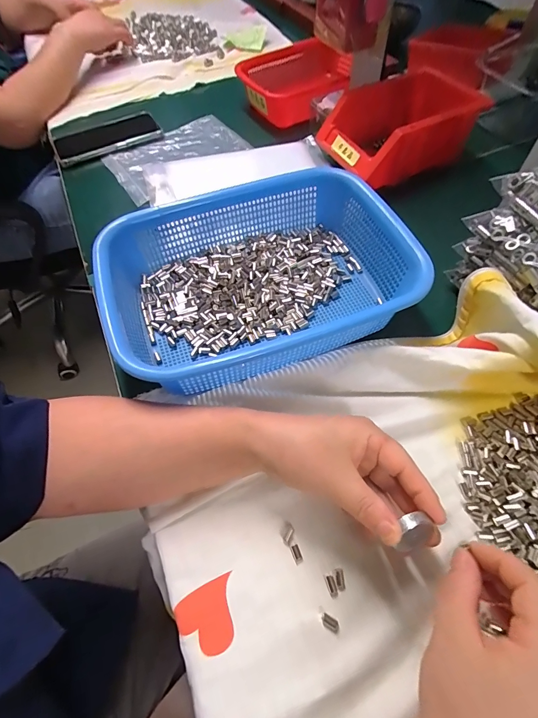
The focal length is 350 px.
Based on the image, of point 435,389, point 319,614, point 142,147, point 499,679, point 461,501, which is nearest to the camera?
point 499,679

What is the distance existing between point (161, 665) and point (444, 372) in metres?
0.45

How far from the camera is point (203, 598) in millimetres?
256

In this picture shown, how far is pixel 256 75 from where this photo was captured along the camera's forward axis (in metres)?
0.62

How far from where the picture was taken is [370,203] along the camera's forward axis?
1.225 ft

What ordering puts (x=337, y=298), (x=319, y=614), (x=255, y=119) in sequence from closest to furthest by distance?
(x=319, y=614)
(x=337, y=298)
(x=255, y=119)

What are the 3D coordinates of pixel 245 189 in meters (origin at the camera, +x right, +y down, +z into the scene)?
(-0.025, -0.182, 0.381)

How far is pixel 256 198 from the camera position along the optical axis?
388mm

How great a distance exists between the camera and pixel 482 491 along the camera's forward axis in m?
0.28

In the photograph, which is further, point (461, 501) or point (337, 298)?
point (337, 298)

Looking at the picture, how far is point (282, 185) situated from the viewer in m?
0.39

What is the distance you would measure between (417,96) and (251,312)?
409 millimetres

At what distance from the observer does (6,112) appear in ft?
1.92

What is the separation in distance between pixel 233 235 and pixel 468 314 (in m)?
0.26

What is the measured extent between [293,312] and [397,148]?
0.24 metres

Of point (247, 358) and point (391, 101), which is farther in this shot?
point (391, 101)

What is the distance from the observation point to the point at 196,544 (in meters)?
0.28

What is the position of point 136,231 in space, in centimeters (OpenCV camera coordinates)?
(-13.8, -13.3, 37.0)

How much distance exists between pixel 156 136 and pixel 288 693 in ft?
2.29

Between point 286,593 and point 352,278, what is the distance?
309 mm

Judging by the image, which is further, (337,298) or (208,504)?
(337,298)

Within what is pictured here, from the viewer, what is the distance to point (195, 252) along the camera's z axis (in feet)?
1.34

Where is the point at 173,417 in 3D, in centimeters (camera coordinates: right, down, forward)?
(-7.1, 4.4, 26.7)
